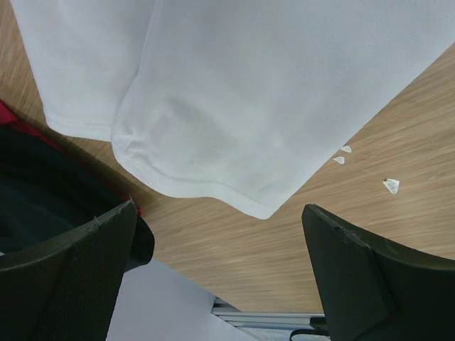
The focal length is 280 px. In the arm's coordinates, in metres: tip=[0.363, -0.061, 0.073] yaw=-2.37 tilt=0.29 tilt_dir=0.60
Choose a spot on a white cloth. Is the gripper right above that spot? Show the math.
White cloth: at (226, 104)
Where the gripper would land: (248, 134)
Offset right in the image ≈ -0.015 m
Offset up in the image ≈ 0.020 m
Image right, in the arm's axes = (cos(yaw), sin(yaw)) = (cos(-2.37), sin(-2.37)) = (-0.717, -0.697)
Image up, in the arm's axes = (-sin(yaw), cos(yaw)) = (0.697, -0.717)
Move = offset right × image right + offset up × image up = -0.015 × (-0.717, -0.697) + 0.020 × (0.697, -0.717) = (0.025, -0.004) m
New position = tip + move = (0.363, -0.061) + (0.025, -0.004) = (0.388, -0.065) m
Length of the move = √(0.025² + (-0.004)²) = 0.025 m
Lined up (within 0.02 m)? 0.025 ≥ 0.02, so no
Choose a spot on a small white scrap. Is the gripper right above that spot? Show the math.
Small white scrap: at (391, 184)
Where the gripper would land: (248, 134)
Offset right in the image ≈ 0.101 m
Offset up in the image ≈ -0.020 m
Image right, in the arm's axes = (cos(yaw), sin(yaw)) = (cos(-2.37), sin(-2.37)) = (-0.717, -0.697)
Image up, in the arm's axes = (-sin(yaw), cos(yaw)) = (0.697, -0.717)
Move = offset right × image right + offset up × image up = 0.101 × (-0.717, -0.697) + (-0.020) × (0.697, -0.717) = (-0.086, -0.056) m
New position = tip + move = (0.363, -0.061) + (-0.086, -0.056) = (0.277, -0.117) m
Length of the move = √((-0.086)² + (-0.056)²) = 0.103 m
Lined up (within 0.02 m)? 0.103 ≥ 0.02, so no
